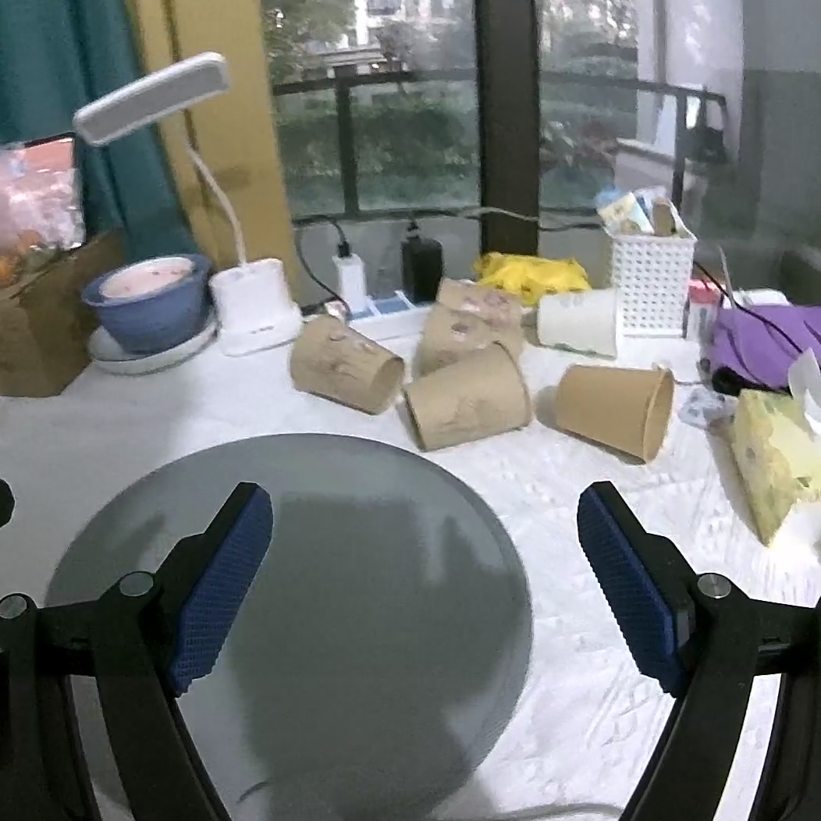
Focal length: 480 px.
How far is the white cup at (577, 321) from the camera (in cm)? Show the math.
Real size ≈ 5.7 cm
Endpoints: (577, 293), (577, 350)
Size in pixels = 350 − 293 = 57 px
Distance from the camera = focal length × real size / size in pixels = 480 × 5.7 / 57 = 48.0 cm
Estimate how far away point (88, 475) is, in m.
0.329
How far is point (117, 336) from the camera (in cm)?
47.0
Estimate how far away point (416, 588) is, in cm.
25.0
